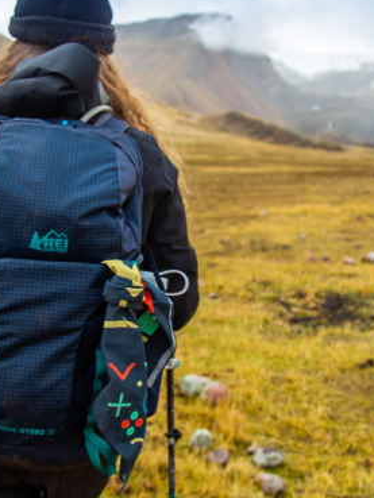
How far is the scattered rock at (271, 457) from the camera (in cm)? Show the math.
Edge pixels: (252, 454), (285, 458)
True size ≈ 28.0 cm
Apparent size = sqrt((285 - 252)^2 + (458 - 454)^2) = 33 px
Focal length ≈ 500 px
Distance from the camera = focal length * true size / apparent size = 500 * 28.0 / 33 = 424.2 cm
